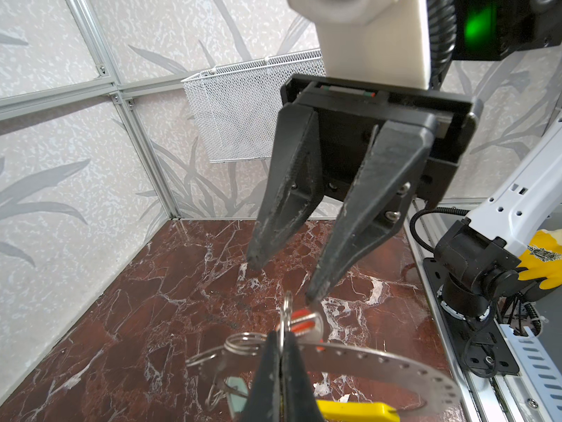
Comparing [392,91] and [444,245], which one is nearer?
[392,91]

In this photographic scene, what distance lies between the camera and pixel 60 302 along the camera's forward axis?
0.516 m

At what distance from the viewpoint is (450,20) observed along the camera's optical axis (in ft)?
0.325

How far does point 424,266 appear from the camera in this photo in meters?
0.473

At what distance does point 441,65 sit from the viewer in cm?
11.0

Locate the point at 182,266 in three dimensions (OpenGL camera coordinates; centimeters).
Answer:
(-24.6, -13.0, -59.5)

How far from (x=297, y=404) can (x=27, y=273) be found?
2.133 feet

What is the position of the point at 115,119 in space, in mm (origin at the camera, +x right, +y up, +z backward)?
(-452, 233, -646)

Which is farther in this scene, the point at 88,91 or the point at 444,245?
the point at 88,91

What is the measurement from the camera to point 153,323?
0.477 m

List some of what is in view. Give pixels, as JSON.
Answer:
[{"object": "red-tagged key", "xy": [301, 320]}]

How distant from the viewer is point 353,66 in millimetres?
117

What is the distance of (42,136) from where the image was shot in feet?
1.623

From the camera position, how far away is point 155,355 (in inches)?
16.72

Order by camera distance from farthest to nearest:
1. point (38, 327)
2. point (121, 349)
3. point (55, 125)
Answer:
point (55, 125), point (38, 327), point (121, 349)

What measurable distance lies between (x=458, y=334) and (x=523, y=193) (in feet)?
0.701

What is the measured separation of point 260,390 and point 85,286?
689 millimetres

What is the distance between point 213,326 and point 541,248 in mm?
623
